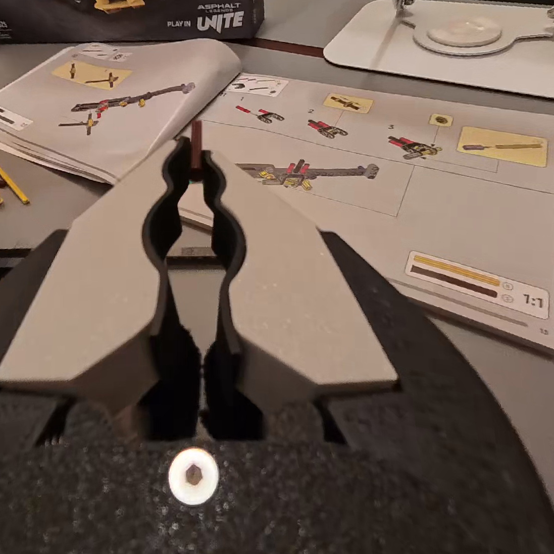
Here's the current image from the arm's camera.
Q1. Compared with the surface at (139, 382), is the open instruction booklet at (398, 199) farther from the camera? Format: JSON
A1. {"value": true}

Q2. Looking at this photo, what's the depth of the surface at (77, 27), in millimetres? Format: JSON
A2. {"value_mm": 433}

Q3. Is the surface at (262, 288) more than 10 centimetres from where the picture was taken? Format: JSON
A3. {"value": false}

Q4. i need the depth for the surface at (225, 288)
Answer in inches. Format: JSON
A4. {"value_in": 3.3}

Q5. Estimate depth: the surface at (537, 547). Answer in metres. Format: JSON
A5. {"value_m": 0.060}

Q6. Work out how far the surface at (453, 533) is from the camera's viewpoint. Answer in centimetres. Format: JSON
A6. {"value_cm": 5.6}

